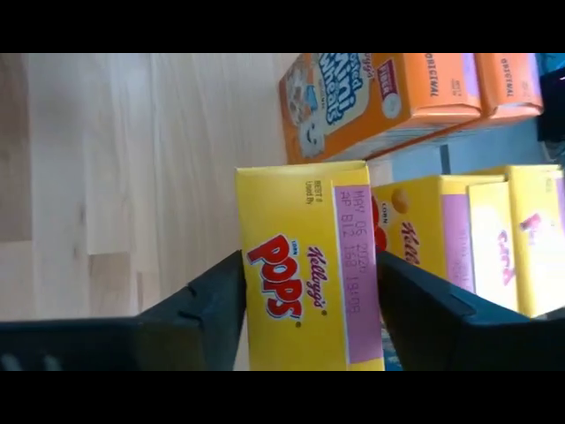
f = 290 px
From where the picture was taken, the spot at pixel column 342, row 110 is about 147 mm away.
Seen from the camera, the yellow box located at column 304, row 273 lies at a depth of 86 mm.
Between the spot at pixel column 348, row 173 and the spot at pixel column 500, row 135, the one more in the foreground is the spot at pixel column 348, row 173.
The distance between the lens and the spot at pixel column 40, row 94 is 285 mm.
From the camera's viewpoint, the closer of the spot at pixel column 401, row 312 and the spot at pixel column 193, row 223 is the spot at pixel column 401, row 312.
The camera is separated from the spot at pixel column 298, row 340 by 86 mm.
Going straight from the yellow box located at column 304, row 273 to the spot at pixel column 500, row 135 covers 2314 mm.
